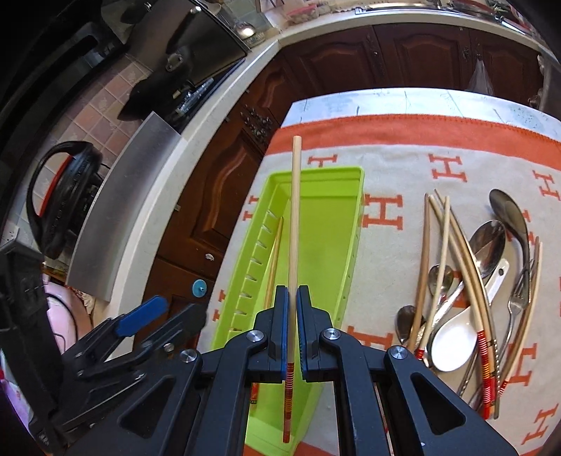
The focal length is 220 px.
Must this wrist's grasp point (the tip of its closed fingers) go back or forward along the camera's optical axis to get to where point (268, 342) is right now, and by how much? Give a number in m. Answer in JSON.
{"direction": "back", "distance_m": 0.051}

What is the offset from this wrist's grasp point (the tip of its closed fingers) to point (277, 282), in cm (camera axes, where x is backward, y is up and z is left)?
(-11.5, -1.1, 1.6)

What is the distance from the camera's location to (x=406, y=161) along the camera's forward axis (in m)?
0.23

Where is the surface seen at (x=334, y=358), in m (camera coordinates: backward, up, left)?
(-0.070, -0.043, -0.016)

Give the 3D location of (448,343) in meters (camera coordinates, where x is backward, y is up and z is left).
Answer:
(-0.129, -0.086, -0.134)

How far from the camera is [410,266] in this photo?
18.7cm

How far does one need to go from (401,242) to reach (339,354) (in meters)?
0.17

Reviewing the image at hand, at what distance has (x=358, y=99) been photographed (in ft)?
1.09

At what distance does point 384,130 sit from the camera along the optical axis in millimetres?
267

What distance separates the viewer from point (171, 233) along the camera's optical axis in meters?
0.34

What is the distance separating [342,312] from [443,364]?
0.346 ft

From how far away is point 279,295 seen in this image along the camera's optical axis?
109 mm

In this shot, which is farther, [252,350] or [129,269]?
[129,269]

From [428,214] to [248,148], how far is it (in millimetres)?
450

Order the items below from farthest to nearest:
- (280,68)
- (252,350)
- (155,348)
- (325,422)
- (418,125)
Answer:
(280,68) → (418,125) → (325,422) → (155,348) → (252,350)

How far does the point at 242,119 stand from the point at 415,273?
502mm

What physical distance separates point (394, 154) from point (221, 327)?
0.967 feet

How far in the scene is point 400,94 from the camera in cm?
29.1

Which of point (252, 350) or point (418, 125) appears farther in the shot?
point (418, 125)

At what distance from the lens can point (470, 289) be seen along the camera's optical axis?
139 millimetres

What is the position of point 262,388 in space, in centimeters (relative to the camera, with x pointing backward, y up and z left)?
(-19.6, -16.3, 3.1)

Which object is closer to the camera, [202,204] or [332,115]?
[332,115]

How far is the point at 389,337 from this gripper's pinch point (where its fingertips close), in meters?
0.11

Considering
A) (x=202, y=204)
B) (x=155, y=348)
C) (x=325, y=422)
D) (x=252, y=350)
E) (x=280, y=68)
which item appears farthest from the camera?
(x=280, y=68)

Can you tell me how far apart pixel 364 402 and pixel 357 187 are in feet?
0.71

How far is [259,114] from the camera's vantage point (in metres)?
0.52

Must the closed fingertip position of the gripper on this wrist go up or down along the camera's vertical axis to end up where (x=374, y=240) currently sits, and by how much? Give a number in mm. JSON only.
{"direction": "up", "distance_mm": 37}
